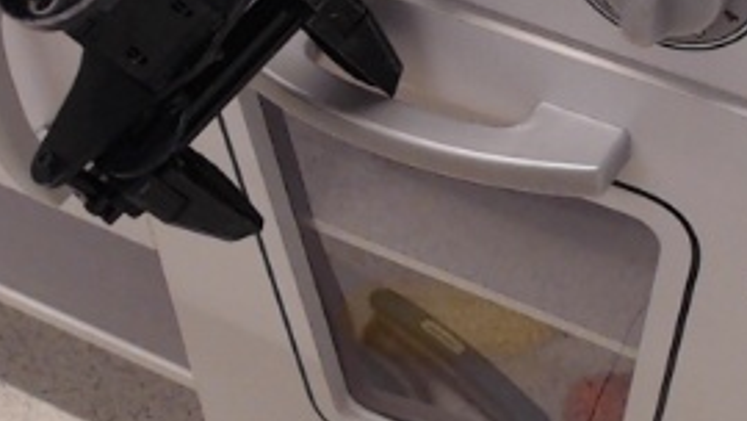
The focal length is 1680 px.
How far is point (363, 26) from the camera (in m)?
0.455
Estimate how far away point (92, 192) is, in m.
0.447
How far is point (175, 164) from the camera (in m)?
0.447
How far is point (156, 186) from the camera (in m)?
0.443
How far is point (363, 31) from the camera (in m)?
0.456
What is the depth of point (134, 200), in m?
0.443
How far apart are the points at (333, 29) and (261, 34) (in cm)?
1.9
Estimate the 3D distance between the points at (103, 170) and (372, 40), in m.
0.080
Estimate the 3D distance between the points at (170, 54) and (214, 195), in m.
0.050
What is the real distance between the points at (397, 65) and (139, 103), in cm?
7.8
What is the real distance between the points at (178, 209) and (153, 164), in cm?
1.5
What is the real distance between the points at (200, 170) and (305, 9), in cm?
6.2
